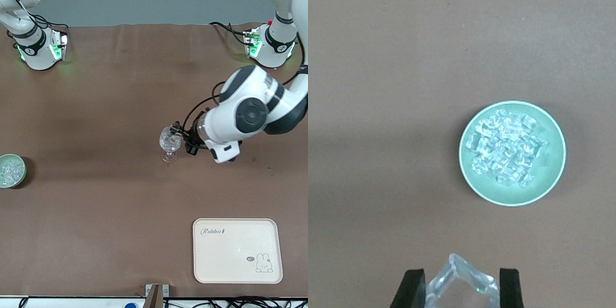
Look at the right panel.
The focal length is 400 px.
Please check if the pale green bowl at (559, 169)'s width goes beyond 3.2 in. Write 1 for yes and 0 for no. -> 1
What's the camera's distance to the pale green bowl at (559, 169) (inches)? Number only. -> 20.1
